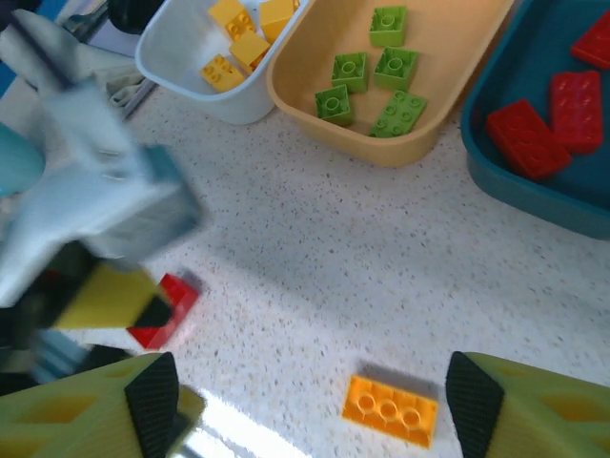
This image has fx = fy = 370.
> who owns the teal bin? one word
Unknown
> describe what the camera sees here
A speckled tabletop with toy bricks sorted by colour into bins, a couple of loose bricks on the table, gripper fingers at the bottom edge and a blurry mechanical device on the left.
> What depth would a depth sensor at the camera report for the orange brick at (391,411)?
26.2cm
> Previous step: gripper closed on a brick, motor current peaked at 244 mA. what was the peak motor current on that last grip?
The motor current peaked at 244 mA.
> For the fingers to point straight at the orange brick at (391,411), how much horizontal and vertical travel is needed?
5.8cm to the right; 15.7cm down
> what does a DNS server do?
It translates domain names into IP addresses.
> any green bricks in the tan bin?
Yes, the tan bin has green bricks in it.
